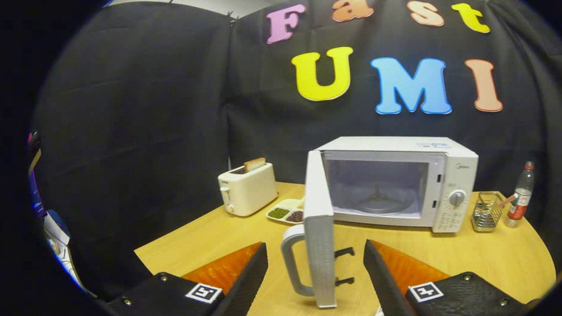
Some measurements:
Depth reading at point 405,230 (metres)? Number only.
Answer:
0.404
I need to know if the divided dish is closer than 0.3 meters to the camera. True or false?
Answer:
False
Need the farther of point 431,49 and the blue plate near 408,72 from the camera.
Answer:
Blue plate not found
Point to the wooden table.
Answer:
468,250
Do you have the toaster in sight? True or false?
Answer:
True
